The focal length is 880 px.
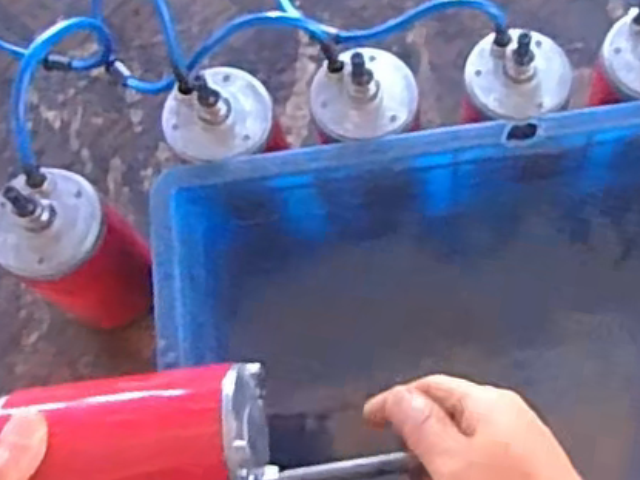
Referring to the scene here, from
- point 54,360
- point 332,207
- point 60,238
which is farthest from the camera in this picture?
point 54,360

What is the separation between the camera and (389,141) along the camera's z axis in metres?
0.593

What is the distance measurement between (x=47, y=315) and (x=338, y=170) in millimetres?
270

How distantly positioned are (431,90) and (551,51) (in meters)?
0.171

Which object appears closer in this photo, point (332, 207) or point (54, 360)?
point (332, 207)

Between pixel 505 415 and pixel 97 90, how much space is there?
1.612 ft

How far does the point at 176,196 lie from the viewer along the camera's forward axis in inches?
23.50

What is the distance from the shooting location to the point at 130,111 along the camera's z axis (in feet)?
2.557

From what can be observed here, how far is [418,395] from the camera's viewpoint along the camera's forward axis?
0.482 metres

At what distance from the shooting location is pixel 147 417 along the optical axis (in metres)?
0.528

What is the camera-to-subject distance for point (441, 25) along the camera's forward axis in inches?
30.16

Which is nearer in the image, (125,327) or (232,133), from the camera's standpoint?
(232,133)

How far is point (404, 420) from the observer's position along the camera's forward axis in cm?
46.7

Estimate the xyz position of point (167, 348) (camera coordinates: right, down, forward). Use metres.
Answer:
(-0.091, 0.066, 0.560)

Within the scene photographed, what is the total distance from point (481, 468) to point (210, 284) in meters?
0.281

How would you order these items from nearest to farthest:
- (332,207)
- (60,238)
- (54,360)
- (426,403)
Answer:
(426,403) < (60,238) < (332,207) < (54,360)

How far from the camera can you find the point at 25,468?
1.511ft

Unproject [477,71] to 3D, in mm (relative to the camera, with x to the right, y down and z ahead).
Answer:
(109, -116, 600)

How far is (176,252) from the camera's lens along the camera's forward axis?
583 millimetres

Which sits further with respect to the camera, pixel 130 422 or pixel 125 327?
pixel 125 327

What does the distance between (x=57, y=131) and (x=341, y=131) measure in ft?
0.964

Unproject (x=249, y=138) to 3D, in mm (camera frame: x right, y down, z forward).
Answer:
(-45, -68, 607)

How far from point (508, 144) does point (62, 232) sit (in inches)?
11.42
